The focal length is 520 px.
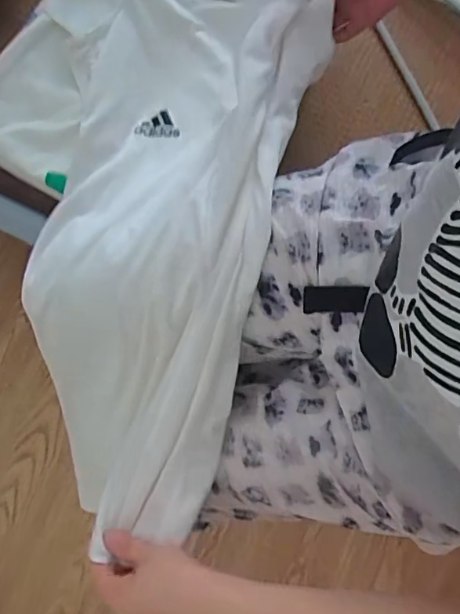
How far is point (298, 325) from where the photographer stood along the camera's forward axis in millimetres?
483

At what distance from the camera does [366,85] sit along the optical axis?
24.67 inches

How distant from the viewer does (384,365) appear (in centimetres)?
36.5

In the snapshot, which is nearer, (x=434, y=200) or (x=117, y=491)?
(x=434, y=200)

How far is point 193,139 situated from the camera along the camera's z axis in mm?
564

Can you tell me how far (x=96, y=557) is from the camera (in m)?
0.48

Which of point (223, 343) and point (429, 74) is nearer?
point (223, 343)

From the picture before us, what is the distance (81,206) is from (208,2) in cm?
27.5

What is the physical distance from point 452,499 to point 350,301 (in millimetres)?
175

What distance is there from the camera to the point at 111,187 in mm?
535

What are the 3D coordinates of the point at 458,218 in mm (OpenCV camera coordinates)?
(126, -49, 283)

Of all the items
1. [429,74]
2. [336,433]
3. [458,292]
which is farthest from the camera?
[429,74]

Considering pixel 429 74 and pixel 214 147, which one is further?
pixel 429 74

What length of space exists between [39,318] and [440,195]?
14.75 inches

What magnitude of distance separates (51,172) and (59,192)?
21 mm

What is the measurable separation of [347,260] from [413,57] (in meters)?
0.33

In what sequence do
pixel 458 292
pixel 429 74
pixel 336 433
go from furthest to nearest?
pixel 429 74 → pixel 336 433 → pixel 458 292

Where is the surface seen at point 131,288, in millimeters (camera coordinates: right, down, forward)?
(-90, -16, 478)

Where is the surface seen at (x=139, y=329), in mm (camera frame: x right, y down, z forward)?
(-82, 21, 478)

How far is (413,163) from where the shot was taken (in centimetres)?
44.7

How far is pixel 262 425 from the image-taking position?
0.49 m

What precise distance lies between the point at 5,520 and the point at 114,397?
0.57m

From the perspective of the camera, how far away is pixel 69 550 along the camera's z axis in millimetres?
915
